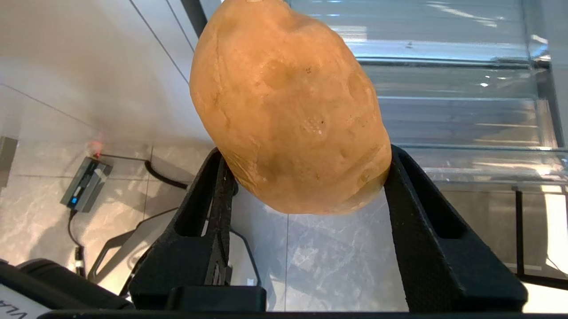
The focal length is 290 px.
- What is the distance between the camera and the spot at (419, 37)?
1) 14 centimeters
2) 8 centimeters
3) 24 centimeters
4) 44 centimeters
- 4)
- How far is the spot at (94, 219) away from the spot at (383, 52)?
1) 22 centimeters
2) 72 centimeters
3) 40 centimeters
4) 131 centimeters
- 4)
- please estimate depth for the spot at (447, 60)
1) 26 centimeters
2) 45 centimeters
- 2)
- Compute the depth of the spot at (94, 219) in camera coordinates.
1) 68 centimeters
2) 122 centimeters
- 2)
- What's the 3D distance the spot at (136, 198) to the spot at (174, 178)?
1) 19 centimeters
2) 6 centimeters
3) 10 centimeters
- 1)
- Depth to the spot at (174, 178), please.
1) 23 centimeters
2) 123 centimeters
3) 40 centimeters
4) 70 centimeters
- 2)
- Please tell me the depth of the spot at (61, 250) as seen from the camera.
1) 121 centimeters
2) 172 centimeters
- 1)
